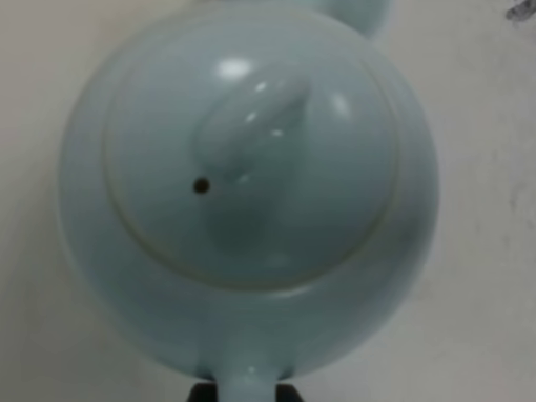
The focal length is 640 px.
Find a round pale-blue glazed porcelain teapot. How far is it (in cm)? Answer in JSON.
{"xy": [287, 226], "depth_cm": 22.6}
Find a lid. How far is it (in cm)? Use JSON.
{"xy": [305, 139], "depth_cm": 22.8}
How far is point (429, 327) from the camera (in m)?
0.220
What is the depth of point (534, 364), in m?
0.211
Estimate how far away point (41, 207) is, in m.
0.266
